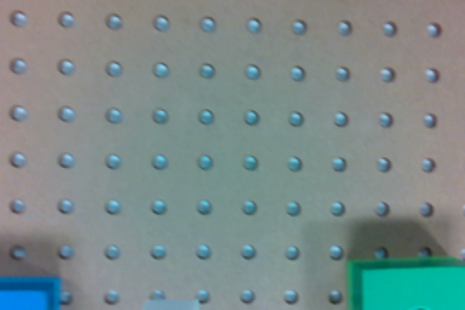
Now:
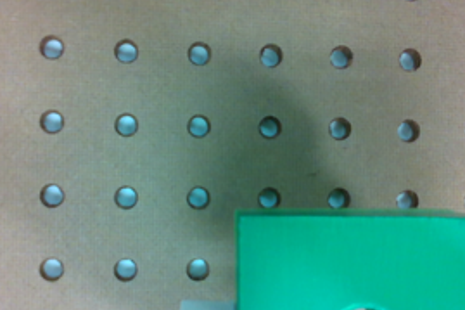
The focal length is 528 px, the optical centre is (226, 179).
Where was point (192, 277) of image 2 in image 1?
[332, 302]
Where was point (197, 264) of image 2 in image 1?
[336, 294]
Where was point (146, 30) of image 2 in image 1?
[307, 150]
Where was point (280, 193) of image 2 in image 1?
[388, 250]
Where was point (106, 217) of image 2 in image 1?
[281, 265]
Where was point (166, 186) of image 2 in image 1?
[318, 246]
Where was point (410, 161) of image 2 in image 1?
out of view
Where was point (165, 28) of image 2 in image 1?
[318, 149]
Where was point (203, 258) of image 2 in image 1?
[339, 291]
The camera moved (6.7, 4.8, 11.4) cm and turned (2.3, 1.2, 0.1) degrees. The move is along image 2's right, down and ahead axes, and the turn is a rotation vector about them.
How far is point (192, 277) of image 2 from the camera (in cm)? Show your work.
Same point in image 1: (332, 302)
Lens distortion: small
Corrected for the turn = (332, 302) rotated by (-2.3, -1.2, -0.1) degrees = (322, 324)
Parallax in x = 322 - 192 = 130 px
Pixels from centre = 322 - 226 = 96 px
Depth = (focal length · move right - pixels from centre · move ahead) / parallax = (528 · 6.7 - 96 · 11.4) / 130 = (3537.6 - 1094.4) / 130 = 2443.2 / 130 = 18.8 cm
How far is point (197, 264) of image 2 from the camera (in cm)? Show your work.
Same point in image 1: (336, 294)
Lens distortion: small
Corrected for the turn = (336, 294) rotated by (-2.3, -1.2, -0.1) degrees = (326, 316)
Parallax in x = 326 - 197 = 129 px
Pixels from centre = 326 - 226 = 100 px
Depth = (focal length · move right - pixels from centre · move ahead) / parallax = (528 · 6.7 - 100 · 11.4) / 129 = (3537.6 - 1140) / 129 = 2397.6 / 129 = 18.6 cm
